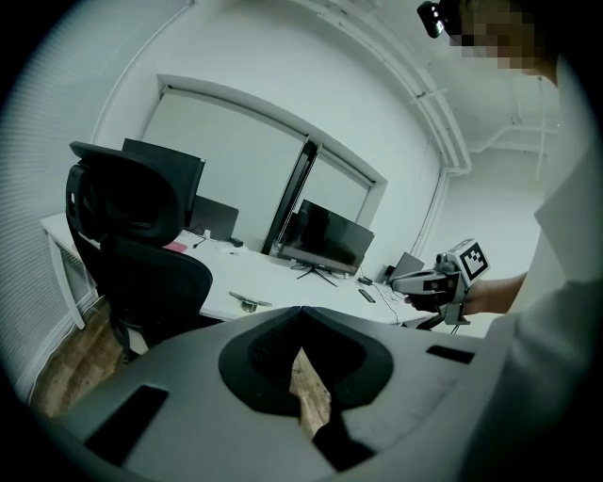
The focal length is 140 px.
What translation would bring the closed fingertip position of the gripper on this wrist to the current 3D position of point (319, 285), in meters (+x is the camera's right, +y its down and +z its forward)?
(0.120, 0.250, 0.789)

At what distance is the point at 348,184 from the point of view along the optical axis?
4.317 feet

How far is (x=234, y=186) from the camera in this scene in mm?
970

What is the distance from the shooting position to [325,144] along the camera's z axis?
41.94 inches

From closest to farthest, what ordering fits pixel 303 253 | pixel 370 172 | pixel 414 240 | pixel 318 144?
1. pixel 303 253
2. pixel 318 144
3. pixel 370 172
4. pixel 414 240

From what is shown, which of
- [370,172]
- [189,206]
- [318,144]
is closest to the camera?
[189,206]

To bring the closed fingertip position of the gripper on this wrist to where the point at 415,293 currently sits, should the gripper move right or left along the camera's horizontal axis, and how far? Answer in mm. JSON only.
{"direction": "right", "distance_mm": 217}

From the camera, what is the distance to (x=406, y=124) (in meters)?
1.11

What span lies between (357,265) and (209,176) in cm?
130.1

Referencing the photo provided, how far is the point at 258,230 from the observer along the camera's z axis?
113.4 cm

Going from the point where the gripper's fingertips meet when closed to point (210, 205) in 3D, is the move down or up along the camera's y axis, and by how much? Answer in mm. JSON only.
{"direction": "up", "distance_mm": 264}

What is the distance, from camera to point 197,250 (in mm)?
669

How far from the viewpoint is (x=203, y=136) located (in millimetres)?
784

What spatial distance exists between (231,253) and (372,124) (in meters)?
1.57

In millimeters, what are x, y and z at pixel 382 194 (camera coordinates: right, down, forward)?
(807, -445, 1261)

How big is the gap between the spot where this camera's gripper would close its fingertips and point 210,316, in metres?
0.47

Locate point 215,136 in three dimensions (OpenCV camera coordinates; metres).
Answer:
(-0.615, -0.745, 0.812)

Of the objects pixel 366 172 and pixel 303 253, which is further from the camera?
pixel 366 172

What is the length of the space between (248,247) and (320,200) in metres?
0.76

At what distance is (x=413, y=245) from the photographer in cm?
171.7

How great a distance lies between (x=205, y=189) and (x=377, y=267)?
1.87 meters

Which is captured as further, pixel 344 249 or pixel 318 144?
pixel 318 144

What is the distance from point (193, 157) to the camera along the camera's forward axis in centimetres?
54.1

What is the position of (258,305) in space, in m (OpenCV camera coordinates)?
(-0.164, 0.262, 0.522)

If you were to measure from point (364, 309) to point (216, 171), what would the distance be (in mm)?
1388

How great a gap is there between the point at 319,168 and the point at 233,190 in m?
0.75

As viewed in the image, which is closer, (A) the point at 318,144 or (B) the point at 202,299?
(B) the point at 202,299
